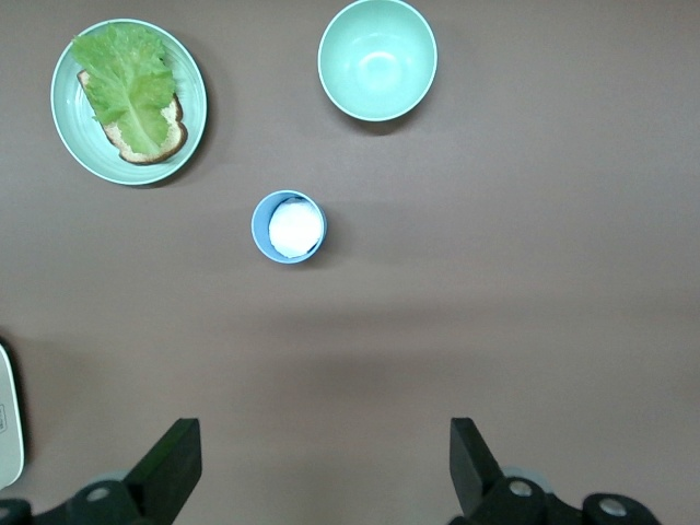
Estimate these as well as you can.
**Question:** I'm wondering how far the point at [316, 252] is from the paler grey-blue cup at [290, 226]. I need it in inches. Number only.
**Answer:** 1.9

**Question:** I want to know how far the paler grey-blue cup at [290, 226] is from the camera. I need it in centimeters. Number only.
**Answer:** 55.7

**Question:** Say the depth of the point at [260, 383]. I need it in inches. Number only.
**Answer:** 23.2

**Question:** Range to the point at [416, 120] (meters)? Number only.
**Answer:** 0.534

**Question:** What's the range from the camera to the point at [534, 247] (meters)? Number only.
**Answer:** 0.545

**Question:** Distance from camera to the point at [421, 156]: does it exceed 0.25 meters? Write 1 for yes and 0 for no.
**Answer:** 1

